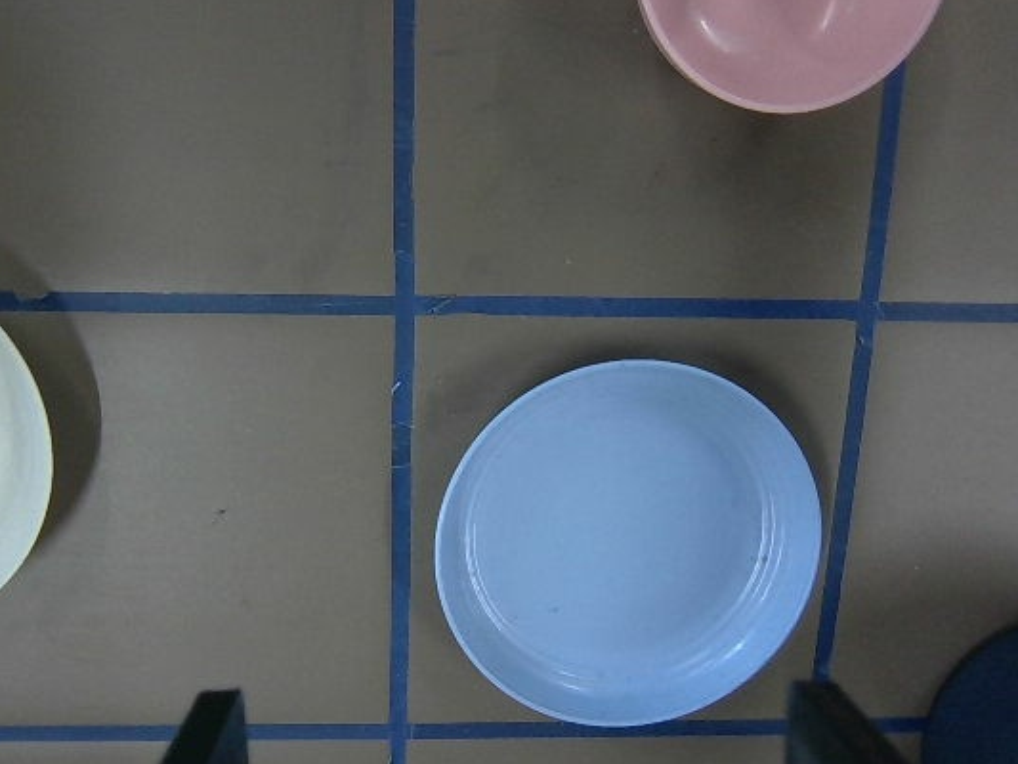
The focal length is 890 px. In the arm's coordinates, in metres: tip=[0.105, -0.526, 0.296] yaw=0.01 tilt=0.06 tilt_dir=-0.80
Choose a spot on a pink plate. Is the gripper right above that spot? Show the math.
Pink plate: at (778, 18)
Going straight down, the gripper lands at: (444, 407)
Offset right in the image: about 0.160 m
Offset up in the image: about 0.184 m
Image right, in the arm's axes = (cos(yaw), sin(yaw)) = (cos(0.01), sin(0.01)) = (1.000, 0.010)
Image up, in the arm's axes = (-sin(yaw), cos(yaw)) = (-0.010, 1.000)
Move = offset right * image right + offset up * image up = 0.160 * (1.000, 0.010) + 0.184 * (-0.010, 1.000) = (0.158, 0.186) m
Goal = tip + move = (0.105, -0.526) + (0.158, 0.186) = (0.263, -0.340) m
Length of the move = sqrt(0.158^2 + 0.186^2) = 0.244 m
Lined up (within 0.02 m)? 0.244 >= 0.02, so no
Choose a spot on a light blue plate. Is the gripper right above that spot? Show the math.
Light blue plate: at (629, 530)
Going straight down, the gripper lands at: (444, 407)
Offset right in the image: about 0.097 m
Offset up in the image: about -0.070 m
Image right, in the arm's axes = (cos(yaw), sin(yaw)) = (cos(0.01), sin(0.01)) = (1.000, 0.010)
Image up, in the arm's axes = (-sin(yaw), cos(yaw)) = (-0.010, 1.000)
Move = offset right * image right + offset up * image up = 0.097 * (1.000, 0.010) + (-0.070) * (-0.010, 1.000) = (0.098, -0.069) m
Goal = tip + move = (0.105, -0.526) + (0.098, -0.069) = (0.203, -0.595) m
Length of the move = sqrt(0.098^2 + (-0.069)^2) = 0.120 m
Lined up (within 0.02 m)? 0.120 >= 0.02, so no
